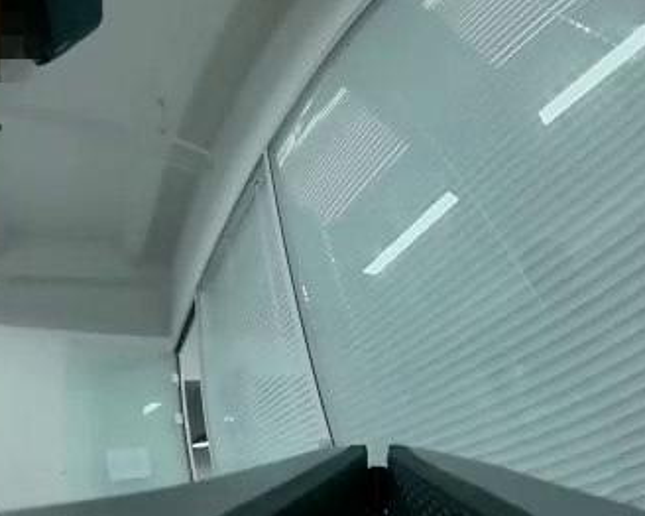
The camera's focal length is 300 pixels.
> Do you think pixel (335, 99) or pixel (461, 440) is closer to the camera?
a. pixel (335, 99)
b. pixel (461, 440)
b
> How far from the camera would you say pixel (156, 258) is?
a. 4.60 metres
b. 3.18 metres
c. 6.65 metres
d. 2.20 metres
b
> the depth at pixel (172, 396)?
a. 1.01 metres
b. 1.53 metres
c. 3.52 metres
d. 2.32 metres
d
